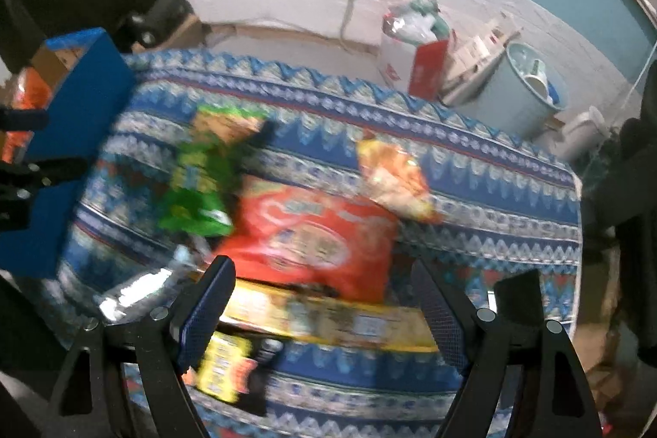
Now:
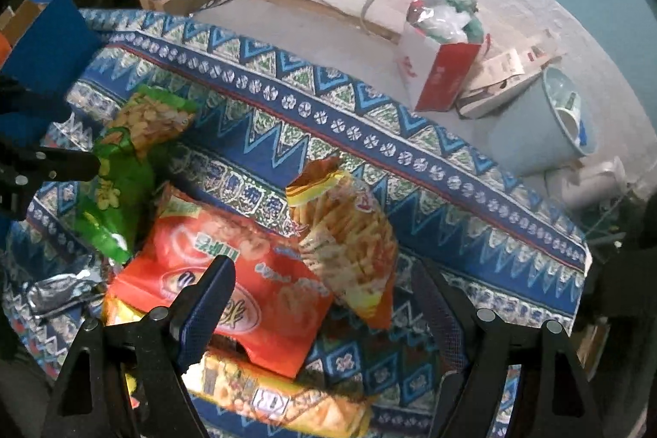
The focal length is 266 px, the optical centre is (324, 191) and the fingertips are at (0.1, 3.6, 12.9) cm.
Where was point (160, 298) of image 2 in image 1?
[260, 259]
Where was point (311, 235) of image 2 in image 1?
[376, 173]
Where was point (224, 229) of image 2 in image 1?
[307, 193]
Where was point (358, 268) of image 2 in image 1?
[412, 188]
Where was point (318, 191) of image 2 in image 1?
[376, 143]
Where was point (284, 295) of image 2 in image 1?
[362, 231]
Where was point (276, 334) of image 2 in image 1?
[362, 262]
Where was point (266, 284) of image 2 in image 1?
[348, 224]
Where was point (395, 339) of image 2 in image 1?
[445, 261]
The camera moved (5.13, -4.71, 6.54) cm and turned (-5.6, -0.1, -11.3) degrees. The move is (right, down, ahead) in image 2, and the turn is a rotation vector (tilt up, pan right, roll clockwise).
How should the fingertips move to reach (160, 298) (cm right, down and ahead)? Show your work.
Same point in image 1: (260, 259)
Lens distortion: too large to triangulate
Depth by eye ≈ 14.0 cm
Right of the camera ≈ -10.8 cm
Down from the camera ≈ 7.0 cm
From the fingertips = (right, down, depth) - fingertips = (-10.8, 7.0, 14.0) - (0.1, 3.6, 12.9) = (-10.9, 3.4, 1.1) cm
Between the fingers? no
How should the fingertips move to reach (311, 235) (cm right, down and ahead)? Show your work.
Same point in image 1: (376, 173)
Lens distortion: small
Corrected for the turn = (376, 173) rotated by (5.6, 0.1, 11.3) degrees = (382, 158)
Disparity in y = 158 - 235 = -77 px
Pixels from centre = 158 - 191 = -33 px
Depth = (focal length · move down - pixels from centre · move ahead) / disparity = (266 · (-4.71) - (-33) · 6.54) / (-77) = (-1252.86 - (-215.82)) / (-77) = -1037.04 / (-77) = 13.5 cm
Right of the camera = (x - centre x) · depth / focal length = (311 - 324) · 13.5 / 266 = -0.7 cm
Down from the camera = (y - centre y) · depth / focal length = (235 - 191) · 13.5 / 266 = 2.2 cm
From the fingertips = (right, down, depth) - fingertips = (-0.7, 2.2, 13.5) - (0.1, 3.6, 12.9) = (-0.8, -1.4, 0.6) cm
Between the fingers? maybe
